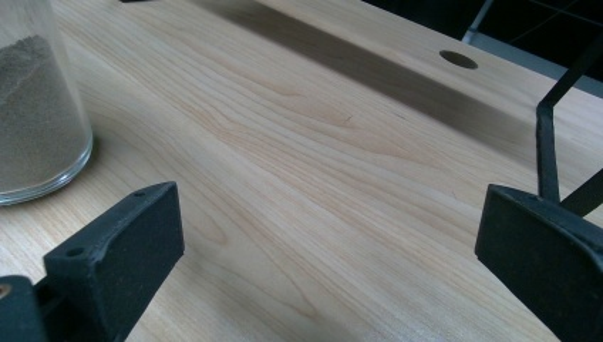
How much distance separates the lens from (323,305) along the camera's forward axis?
16.3 cm

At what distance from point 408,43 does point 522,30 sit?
1179mm

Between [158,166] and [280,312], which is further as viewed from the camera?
[158,166]

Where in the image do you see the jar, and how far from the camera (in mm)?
(36, 121), 154 mm

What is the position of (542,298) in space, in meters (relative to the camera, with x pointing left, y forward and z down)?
(-0.056, 0.071, 0.030)

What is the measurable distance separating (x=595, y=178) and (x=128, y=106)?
34.3 centimetres

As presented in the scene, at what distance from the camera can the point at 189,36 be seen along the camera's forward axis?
35.1cm

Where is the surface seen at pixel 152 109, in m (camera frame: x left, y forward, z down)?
(0.120, 0.250, -0.050)

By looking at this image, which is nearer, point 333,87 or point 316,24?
point 333,87

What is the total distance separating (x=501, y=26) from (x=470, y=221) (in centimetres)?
147.9

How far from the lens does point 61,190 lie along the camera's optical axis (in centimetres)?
18.2

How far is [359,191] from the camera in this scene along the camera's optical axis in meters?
0.228

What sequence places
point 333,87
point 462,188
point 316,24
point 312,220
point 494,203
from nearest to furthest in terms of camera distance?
point 494,203
point 312,220
point 462,188
point 333,87
point 316,24

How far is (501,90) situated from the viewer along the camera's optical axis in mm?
411

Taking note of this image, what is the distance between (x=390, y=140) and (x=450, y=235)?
0.101 metres

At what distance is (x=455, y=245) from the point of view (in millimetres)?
209

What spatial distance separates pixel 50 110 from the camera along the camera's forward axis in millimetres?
158

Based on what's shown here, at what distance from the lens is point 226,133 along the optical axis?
0.246 metres
